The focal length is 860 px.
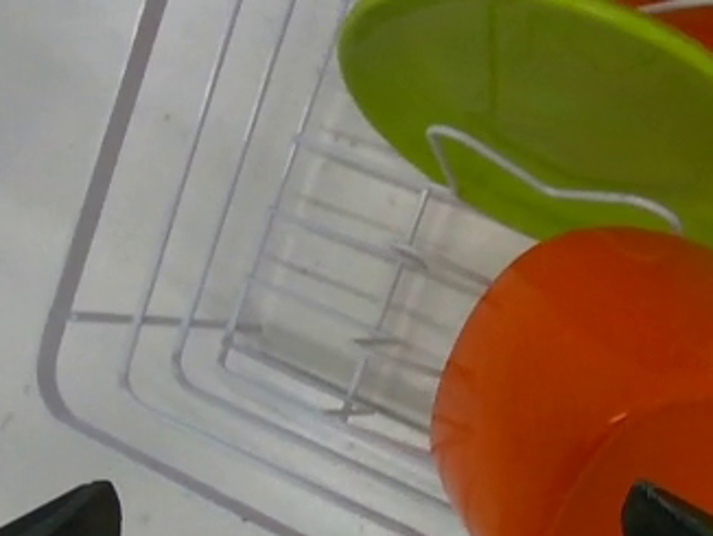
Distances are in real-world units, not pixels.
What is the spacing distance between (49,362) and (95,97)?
0.432ft

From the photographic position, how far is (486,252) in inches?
13.81

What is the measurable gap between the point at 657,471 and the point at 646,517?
0.07m

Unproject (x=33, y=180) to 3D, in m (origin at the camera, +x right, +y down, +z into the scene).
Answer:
(-0.162, -0.043, 0.442)

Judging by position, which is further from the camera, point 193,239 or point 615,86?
point 193,239

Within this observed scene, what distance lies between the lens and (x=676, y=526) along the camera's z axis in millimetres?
119

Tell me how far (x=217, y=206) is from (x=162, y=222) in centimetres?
3.0

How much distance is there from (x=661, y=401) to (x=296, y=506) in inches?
8.81

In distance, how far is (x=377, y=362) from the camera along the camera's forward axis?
366 millimetres

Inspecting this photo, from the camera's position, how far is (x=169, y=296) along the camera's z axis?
407 mm

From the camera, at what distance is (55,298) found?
43.2 cm

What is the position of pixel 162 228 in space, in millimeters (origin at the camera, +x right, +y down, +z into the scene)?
(-90, -18, 409)

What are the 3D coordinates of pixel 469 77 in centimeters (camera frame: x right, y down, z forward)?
(3.3, -5.5, 25.8)

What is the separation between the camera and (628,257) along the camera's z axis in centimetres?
23.4

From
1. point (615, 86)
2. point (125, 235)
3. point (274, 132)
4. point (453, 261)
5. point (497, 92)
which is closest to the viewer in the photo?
point (615, 86)

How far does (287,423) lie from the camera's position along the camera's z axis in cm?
38.1

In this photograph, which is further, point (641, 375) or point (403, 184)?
point (403, 184)

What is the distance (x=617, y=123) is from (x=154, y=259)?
239 millimetres

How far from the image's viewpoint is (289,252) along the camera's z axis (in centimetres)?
38.5

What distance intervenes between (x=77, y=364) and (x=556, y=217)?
0.812ft

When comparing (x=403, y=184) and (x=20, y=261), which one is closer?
(x=403, y=184)

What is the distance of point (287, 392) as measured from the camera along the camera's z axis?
38.1 cm

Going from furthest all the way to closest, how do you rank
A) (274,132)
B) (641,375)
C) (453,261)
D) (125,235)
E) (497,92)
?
(125,235)
(274,132)
(453,261)
(497,92)
(641,375)
